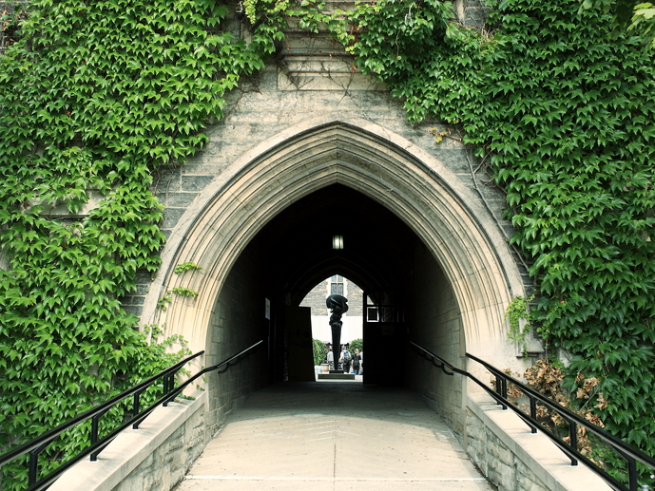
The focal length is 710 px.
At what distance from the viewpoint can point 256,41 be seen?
24.6ft

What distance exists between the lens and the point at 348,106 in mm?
7789

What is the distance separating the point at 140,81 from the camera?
7.42 metres

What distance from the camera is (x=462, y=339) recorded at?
324 inches

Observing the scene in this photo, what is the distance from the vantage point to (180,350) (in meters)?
7.44

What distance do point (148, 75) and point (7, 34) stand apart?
1.94 m

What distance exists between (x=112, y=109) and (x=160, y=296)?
2024 mm

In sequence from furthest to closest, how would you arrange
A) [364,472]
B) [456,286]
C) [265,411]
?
[265,411] → [456,286] → [364,472]

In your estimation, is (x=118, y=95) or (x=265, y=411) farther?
(x=265, y=411)

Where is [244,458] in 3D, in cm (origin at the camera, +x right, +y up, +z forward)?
(-85, -219, 724)

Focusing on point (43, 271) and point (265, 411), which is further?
point (265, 411)

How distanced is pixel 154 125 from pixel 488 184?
3.61m

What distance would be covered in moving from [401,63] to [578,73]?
6.14 ft

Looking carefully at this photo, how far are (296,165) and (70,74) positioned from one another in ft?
8.45

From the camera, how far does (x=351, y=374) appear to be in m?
26.8

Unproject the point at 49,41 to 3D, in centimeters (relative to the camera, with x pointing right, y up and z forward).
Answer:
(-299, 220, 764)

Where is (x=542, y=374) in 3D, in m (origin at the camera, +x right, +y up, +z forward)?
(2.16, -1.30, 7.07)

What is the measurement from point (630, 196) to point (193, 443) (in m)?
5.12

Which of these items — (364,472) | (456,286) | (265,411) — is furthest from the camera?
(265,411)

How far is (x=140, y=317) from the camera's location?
7382 millimetres

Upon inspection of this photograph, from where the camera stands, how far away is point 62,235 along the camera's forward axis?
7280mm

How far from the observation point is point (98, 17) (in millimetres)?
7585

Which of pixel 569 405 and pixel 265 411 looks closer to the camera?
pixel 569 405
